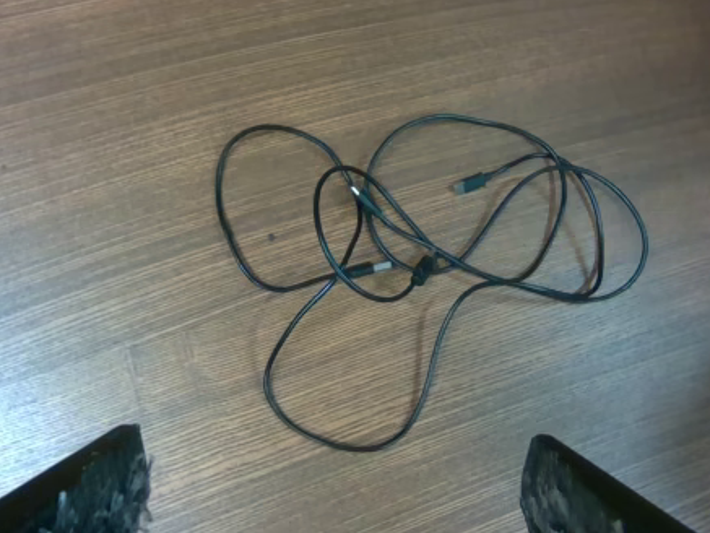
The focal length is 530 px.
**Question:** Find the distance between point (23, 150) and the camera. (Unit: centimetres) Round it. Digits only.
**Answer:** 34

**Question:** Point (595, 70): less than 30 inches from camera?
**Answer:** Yes

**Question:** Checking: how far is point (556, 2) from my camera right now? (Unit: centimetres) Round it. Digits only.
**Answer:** 44

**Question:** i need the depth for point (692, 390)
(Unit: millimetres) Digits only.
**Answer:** 387

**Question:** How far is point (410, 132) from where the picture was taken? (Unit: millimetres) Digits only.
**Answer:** 394

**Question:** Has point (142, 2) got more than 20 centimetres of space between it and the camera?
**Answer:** Yes

